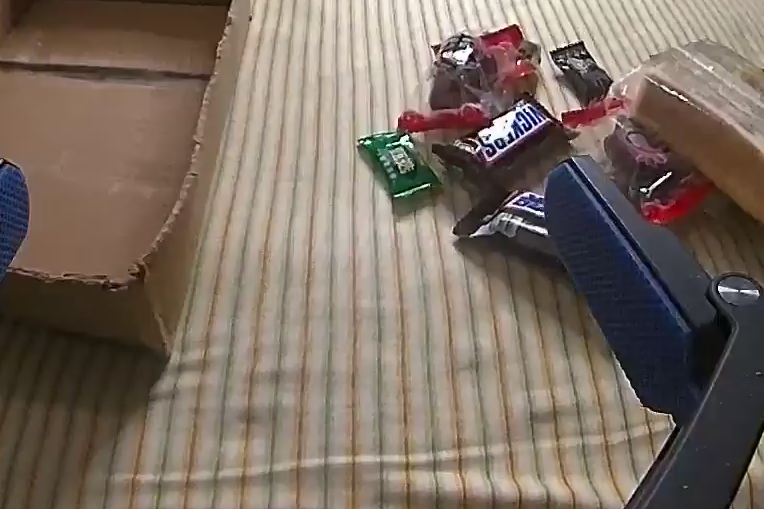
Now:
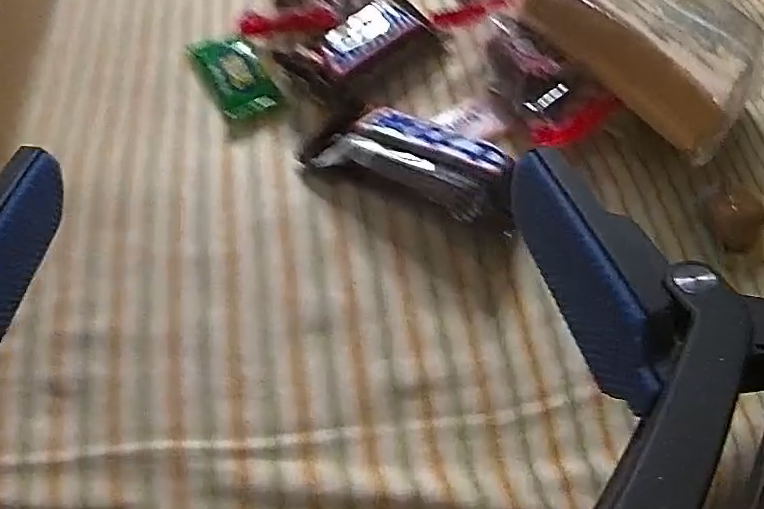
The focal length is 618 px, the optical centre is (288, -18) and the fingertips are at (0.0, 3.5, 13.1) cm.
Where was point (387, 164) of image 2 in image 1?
[529, 235]
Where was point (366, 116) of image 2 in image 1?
[511, 198]
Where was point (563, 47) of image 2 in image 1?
[669, 141]
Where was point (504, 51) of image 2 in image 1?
[621, 145]
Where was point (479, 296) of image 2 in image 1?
[600, 343]
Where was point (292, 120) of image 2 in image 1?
[447, 202]
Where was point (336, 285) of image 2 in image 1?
[486, 334]
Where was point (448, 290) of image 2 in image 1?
[575, 338]
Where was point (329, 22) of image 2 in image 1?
[481, 121]
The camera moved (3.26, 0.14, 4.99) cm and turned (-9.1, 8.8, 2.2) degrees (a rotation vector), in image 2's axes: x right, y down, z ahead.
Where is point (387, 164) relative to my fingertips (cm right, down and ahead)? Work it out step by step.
In image 1: (529, 235)
Lens distortion: too large to triangulate
Depth by eye ≈ 20.3 cm
Right of the camera ≈ 3.4 cm
Down from the camera ≈ 6.2 cm
Offset = (right, down, depth) - fingertips = (3.4, 6.2, 20.3) - (0.0, 3.5, 13.1) = (3.4, 2.7, 7.2) cm
Between the fingers? no
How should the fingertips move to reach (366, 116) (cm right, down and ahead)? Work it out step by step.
In image 1: (511, 198)
Lens distortion: too large to triangulate
Depth by eye ≈ 22.2 cm
Right of the camera = (x - centre x) * depth / focal length = (366 - 288) * 22.2 / 618 = 2.8 cm
Down from the camera = (y - centre y) * depth / focal length = (116 - (-18)) * 22.2 / 618 = 4.8 cm
Offset = (right, down, depth) - fingertips = (2.8, 4.8, 22.2) - (0.0, 3.5, 13.1) = (2.8, 1.3, 9.1) cm
Between the fingers? no
